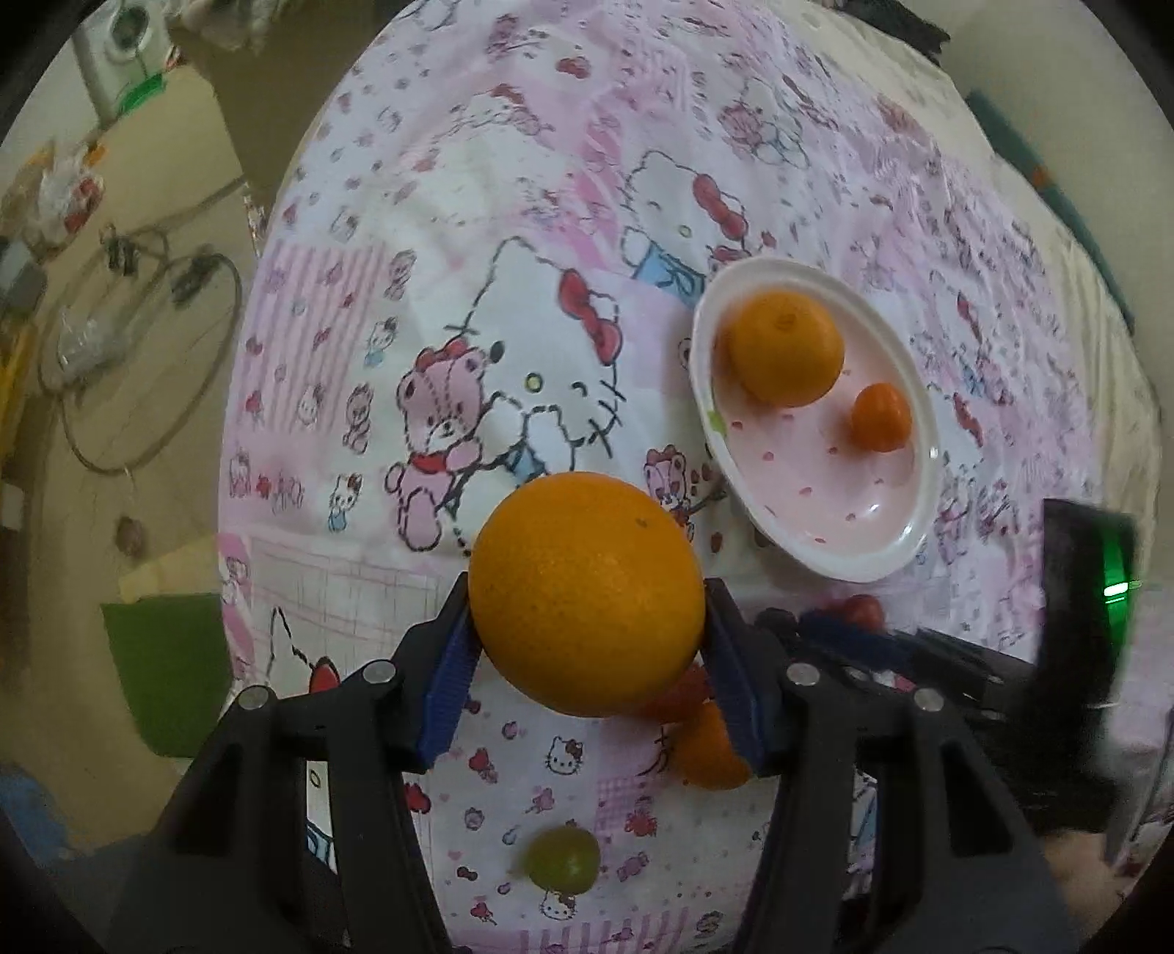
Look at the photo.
I'm curious, is the large orange at pixel <585, 581> narrower than 3.3 inches?
A: No
B: Yes
B
Toward the pink plate at pixel <853, 514>: must the green grape at pixel <560, 859> shift left or right in the frame?
A: left
B: right
B
Which way across the photo must the large orange at pixel <585, 581> be dragged so that it reaches the pink plate at pixel <853, 514>? Choose right or left.
A: right
B: left
A
Against the green grape at pixel <560, 859>, is the large orange at pixel <585, 581> down or up in the picture?
A: down
B: up
B
To reach the pink plate at pixel <853, 514>, which vertical direction in the picture must the green grape at pixel <560, 859> travel?
A: down
B: up
B
From the camera's viewpoint, does the large orange at pixel <585, 581> sit closer or farther than the pink plate at pixel <853, 514>?
A: farther
B: closer
B
Look at the green grape at pixel <560, 859>. Is the pink plate at pixel <853, 514> closer to the camera than that, or farther?
A: farther
B: closer
A
